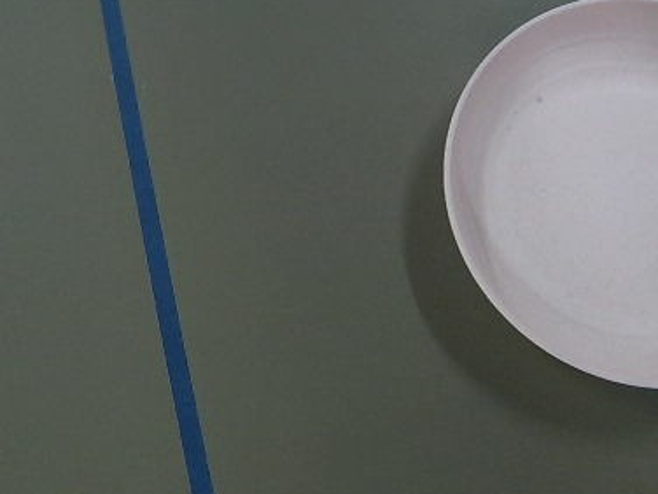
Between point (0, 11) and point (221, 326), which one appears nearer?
point (221, 326)

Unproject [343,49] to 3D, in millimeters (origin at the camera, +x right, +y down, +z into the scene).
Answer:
(8, -107, 439)

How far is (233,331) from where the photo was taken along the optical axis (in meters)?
0.405

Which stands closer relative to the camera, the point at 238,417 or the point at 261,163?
the point at 238,417

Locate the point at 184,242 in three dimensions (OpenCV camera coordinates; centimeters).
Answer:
(-7.4, -0.2, 41.4)

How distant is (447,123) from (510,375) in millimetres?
134

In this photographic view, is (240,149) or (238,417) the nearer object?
(238,417)

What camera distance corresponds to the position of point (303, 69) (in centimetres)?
43.6

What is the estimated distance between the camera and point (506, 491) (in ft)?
1.292

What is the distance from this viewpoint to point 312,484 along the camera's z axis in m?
0.391

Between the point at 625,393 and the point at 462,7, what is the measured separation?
22.0cm

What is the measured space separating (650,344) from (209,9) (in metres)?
0.288

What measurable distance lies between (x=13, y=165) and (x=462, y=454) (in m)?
0.270

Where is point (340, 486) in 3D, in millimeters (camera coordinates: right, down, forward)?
(5, 114, 392)

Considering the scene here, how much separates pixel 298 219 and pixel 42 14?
182 mm

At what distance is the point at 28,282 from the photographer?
15.99 inches

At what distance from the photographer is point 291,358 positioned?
0.403 metres

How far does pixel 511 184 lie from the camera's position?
422 millimetres

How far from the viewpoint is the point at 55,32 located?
0.435 metres

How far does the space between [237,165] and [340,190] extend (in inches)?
2.19

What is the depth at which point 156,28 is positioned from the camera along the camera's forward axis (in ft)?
1.436
